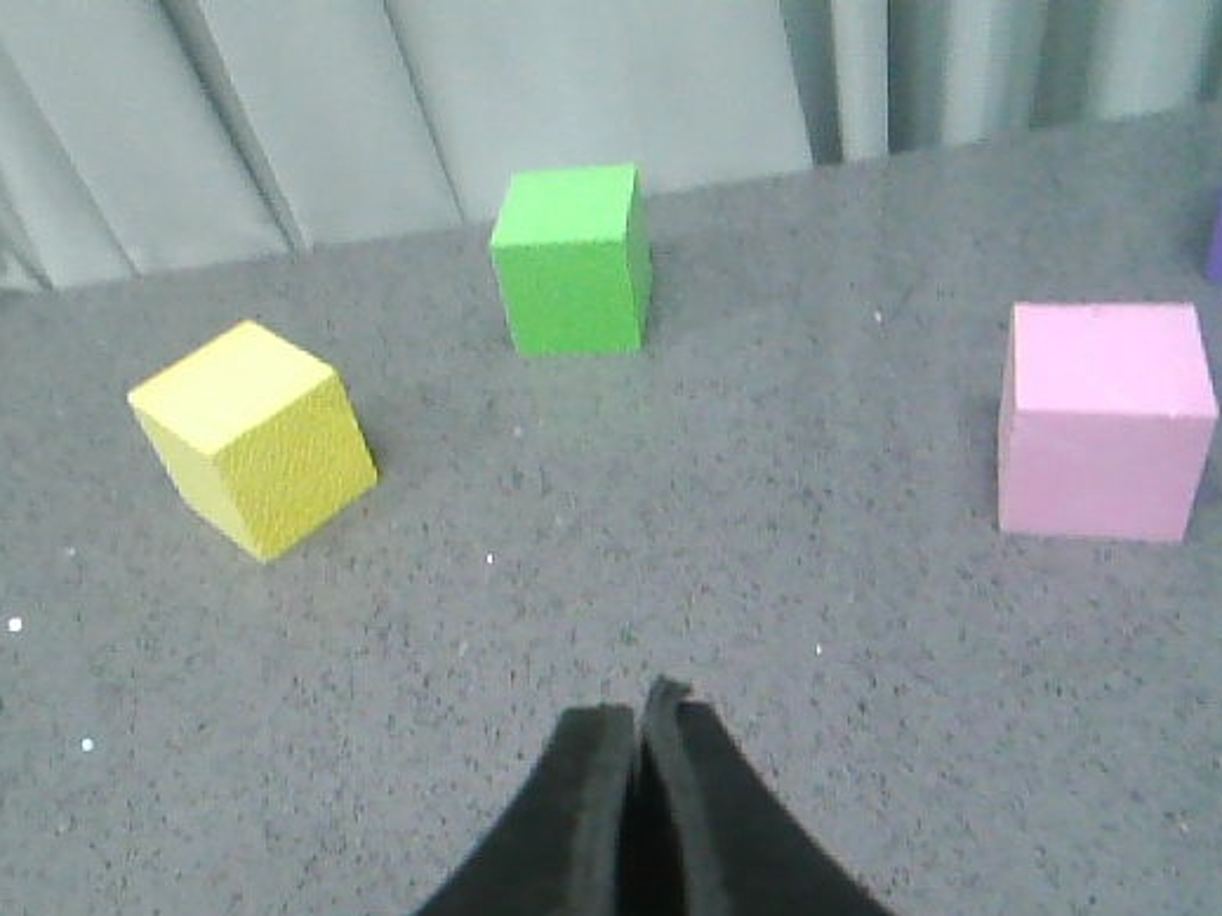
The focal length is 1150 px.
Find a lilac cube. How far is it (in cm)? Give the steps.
Position in the image: (1107, 406)
Endpoints: (1107, 304), (1107, 535)
Span in pixels = 535 - 304 = 231 px
True span ≈ 8.3 cm
Distance = focal length · true span / span in pixels = 1150 · 8.3 / 231 = 41.3 cm
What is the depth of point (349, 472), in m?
0.48
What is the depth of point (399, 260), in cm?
62.4
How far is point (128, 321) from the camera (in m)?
0.62
